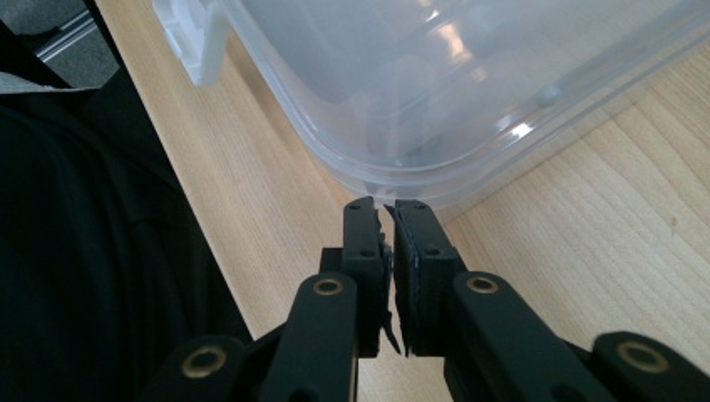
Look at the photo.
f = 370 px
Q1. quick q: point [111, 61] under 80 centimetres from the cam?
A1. no

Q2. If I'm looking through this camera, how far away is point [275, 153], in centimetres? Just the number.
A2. 23.1

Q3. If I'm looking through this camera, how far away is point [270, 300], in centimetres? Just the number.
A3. 21.0

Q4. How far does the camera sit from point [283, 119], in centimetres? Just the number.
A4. 23.5

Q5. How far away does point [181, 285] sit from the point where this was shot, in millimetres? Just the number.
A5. 276

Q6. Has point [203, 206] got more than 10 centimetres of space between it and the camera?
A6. yes

